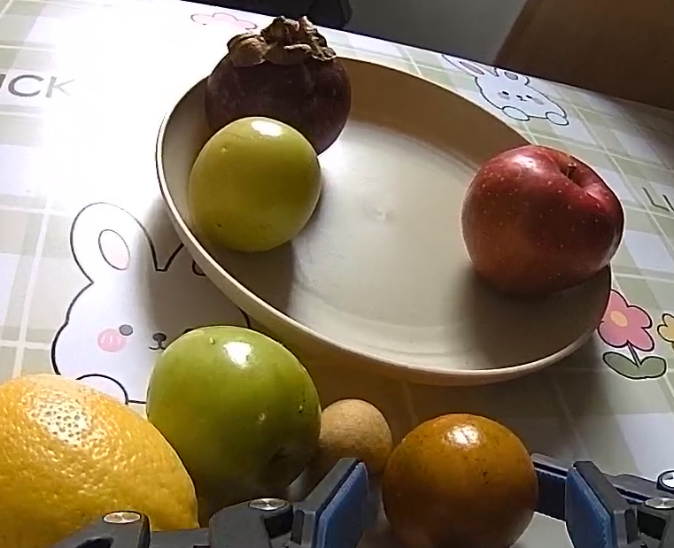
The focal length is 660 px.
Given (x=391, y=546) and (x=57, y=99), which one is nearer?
(x=391, y=546)

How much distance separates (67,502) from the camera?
0.115m

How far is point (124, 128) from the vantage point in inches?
11.14

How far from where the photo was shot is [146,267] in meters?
0.231

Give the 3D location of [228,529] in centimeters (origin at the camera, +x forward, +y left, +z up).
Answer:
(9.8, 1.8, -3.9)

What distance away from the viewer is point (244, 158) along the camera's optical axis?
219mm

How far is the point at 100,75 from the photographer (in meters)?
0.306

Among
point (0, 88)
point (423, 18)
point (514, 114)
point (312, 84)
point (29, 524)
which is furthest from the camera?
point (423, 18)

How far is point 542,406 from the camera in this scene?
23.8cm

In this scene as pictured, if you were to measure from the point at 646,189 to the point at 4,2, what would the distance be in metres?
0.421

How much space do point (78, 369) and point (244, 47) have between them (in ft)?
0.440

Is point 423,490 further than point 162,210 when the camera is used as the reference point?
No

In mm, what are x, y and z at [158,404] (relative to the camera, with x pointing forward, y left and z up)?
(161, 46, -32)

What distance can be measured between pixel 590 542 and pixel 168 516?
3.31 inches

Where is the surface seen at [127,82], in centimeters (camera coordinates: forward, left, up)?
(30.9, 10.6, 9.4)

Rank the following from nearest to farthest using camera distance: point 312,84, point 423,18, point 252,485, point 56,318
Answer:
1. point 252,485
2. point 56,318
3. point 312,84
4. point 423,18

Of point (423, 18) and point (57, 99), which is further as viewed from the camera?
point (423, 18)

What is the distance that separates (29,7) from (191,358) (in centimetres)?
28.9

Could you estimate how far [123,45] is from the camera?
0.334 meters

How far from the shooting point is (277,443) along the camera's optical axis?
16.0 cm

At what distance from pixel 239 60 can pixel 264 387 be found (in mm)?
142

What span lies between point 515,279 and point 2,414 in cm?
19.1

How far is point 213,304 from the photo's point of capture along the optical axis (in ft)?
0.752
